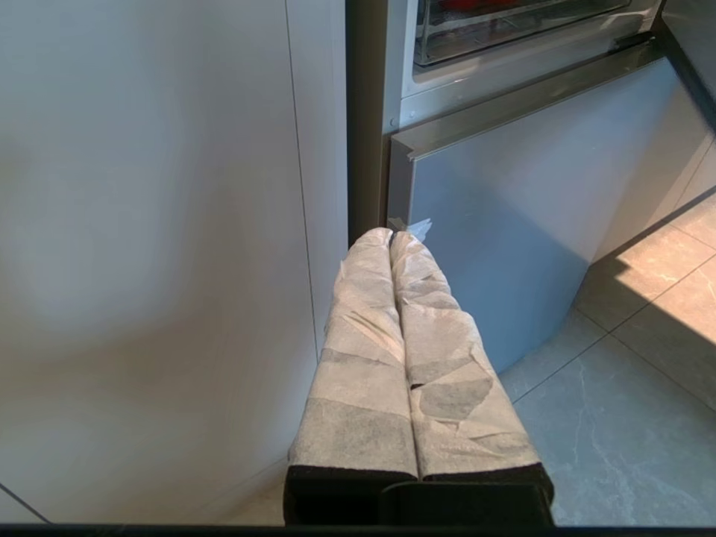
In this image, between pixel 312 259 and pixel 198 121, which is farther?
pixel 312 259

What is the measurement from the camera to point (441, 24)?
0.608 metres

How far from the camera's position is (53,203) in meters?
0.422

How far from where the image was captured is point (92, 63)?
0.380 m

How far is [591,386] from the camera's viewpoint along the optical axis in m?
1.291

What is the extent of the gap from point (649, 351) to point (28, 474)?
1.456 meters

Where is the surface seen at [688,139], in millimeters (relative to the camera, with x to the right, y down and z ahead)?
(879, -343, 1320)

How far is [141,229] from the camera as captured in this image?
492 millimetres

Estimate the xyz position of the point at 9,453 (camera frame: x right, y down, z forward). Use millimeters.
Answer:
(-411, 218, 556)

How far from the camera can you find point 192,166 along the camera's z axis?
1.602ft

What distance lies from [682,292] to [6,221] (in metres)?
1.732

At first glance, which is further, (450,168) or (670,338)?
(670,338)

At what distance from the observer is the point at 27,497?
622 millimetres

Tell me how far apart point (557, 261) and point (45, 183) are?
36.83 inches

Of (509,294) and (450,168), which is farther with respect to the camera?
(509,294)

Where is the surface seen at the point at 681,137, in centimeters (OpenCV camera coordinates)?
(83.3, -33.8, 127.7)

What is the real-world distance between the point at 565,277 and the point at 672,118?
0.447 m

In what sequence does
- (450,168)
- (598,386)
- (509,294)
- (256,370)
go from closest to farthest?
(450,168) < (256,370) < (509,294) < (598,386)

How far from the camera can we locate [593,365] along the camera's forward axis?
134.0 centimetres

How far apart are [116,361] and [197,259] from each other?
0.161 meters

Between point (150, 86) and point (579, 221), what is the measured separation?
844 millimetres

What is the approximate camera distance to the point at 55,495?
653 millimetres

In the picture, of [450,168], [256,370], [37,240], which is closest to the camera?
[37,240]
